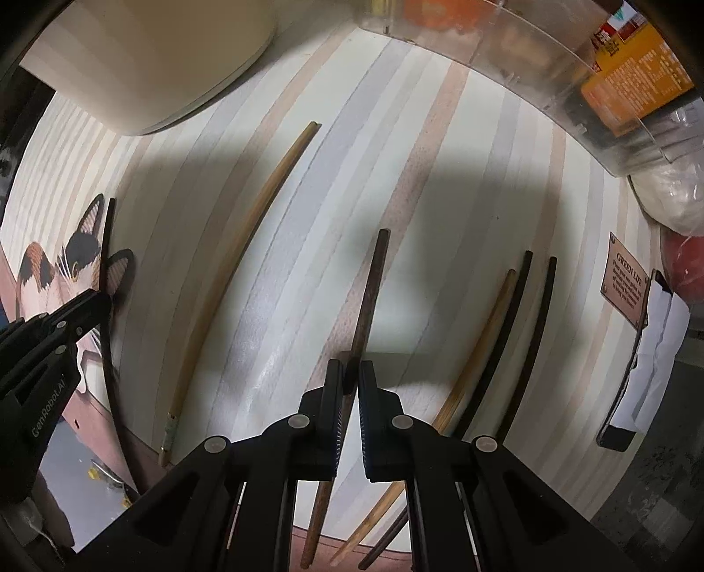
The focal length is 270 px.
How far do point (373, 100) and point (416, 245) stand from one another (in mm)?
91

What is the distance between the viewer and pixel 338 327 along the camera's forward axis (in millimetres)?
136

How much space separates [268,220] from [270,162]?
3.3 centimetres

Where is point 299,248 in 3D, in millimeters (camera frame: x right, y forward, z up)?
(-26, 133, 27)

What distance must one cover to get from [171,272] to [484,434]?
0.698 feet

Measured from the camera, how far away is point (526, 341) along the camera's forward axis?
0.136 meters

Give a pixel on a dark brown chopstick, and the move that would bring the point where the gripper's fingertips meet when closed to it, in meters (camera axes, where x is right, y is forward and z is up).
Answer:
[372,281], offset (0.009, 0.005, 0.046)

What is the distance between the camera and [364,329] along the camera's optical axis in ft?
0.445

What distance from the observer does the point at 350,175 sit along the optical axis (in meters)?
0.130

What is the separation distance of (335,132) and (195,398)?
17.5 centimetres

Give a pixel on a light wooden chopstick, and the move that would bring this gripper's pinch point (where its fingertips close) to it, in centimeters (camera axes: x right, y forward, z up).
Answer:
(239, 246), offset (-6.0, 0.3, 6.5)

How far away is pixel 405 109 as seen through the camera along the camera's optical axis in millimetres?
126

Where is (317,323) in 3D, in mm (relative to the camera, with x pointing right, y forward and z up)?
(-17, 136, -11)

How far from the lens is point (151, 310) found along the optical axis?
0.437 feet

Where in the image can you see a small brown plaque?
(624, 281)

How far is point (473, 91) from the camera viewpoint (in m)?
0.123

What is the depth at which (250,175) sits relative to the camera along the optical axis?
0.424 ft
